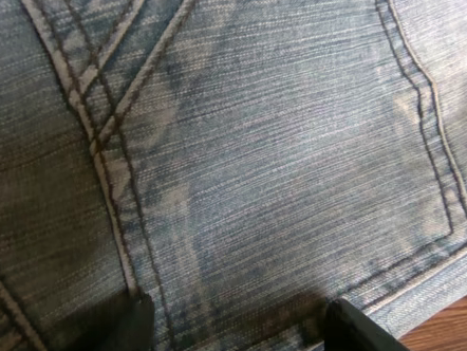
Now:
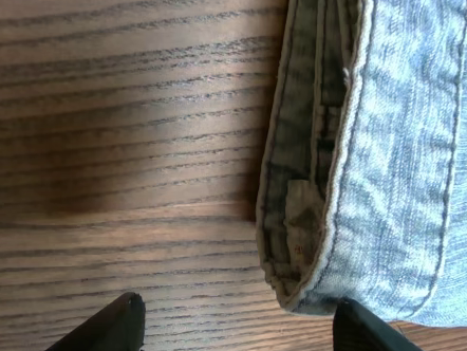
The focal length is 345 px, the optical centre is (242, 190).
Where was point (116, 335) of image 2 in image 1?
on the gripper
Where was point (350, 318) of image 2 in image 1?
on the gripper
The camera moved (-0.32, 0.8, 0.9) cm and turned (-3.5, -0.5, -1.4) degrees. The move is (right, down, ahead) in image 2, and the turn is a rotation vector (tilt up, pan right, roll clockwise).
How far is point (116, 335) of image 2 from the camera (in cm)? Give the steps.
In image 1: it moves with the camera, so can't triangulate
Depth ≈ 7.5 cm
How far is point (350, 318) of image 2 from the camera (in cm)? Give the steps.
In image 1: it moves with the camera, so can't triangulate
Depth ≈ 8.3 cm
